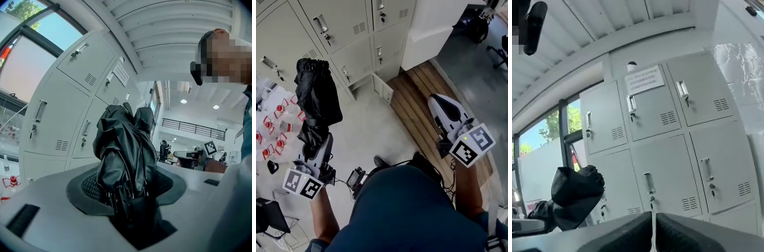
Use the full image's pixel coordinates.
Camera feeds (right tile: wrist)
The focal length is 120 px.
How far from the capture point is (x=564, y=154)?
5.752 ft

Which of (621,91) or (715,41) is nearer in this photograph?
(621,91)

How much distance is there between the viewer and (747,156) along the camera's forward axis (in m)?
0.51

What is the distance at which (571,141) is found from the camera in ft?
5.94

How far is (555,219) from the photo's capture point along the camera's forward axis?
217 millimetres

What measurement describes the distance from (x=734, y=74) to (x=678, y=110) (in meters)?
0.49

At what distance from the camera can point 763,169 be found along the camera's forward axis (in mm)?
468

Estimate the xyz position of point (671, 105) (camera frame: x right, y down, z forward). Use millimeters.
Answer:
(187, -118, 698)

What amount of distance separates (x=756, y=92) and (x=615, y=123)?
92.3 centimetres

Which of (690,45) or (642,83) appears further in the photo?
(690,45)

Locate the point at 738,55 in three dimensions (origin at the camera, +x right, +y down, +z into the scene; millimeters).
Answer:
(722, -575, 740)

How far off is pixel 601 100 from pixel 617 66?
3.065ft

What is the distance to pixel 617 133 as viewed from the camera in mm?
745

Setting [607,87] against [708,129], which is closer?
[708,129]

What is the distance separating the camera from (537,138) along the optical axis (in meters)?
2.16

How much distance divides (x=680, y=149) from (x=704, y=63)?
1.904 ft

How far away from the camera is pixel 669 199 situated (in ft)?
1.85
